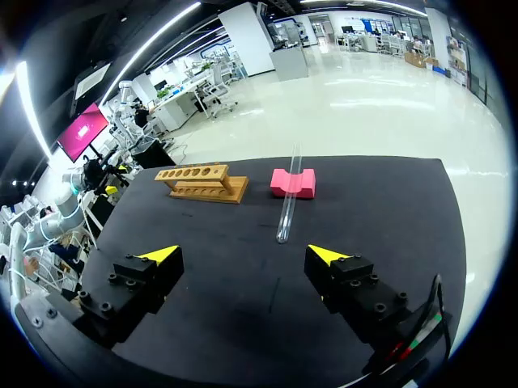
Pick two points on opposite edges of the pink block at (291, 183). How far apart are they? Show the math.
Physical size ≈ 8.3 cm
Opposite edges: (270, 183), (315, 183)
Size in pixels = 315 - 270 = 45 px
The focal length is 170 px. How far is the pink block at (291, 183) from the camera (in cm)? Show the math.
Depth = focal length × physical size / size in pixels = 170 × 8.3 / 45 = 31.4 cm
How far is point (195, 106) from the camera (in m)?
3.791
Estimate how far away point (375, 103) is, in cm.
164.5
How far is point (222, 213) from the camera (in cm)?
36.7
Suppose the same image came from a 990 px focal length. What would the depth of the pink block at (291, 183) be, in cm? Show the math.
Depth = focal length × physical size / size in pixels = 990 × 8.3 / 45 = 182.6 cm
